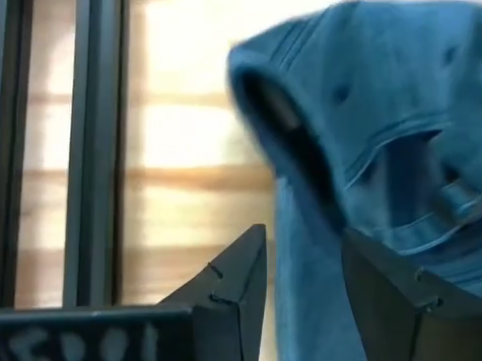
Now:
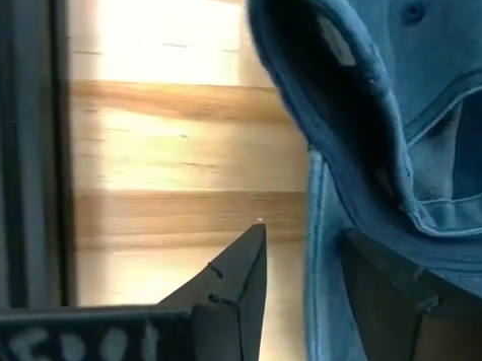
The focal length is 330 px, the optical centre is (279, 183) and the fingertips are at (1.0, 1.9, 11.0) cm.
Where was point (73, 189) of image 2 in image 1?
[123, 247]
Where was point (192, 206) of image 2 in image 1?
[200, 257]
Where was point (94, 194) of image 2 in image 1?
[136, 250]
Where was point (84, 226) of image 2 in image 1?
[128, 275]
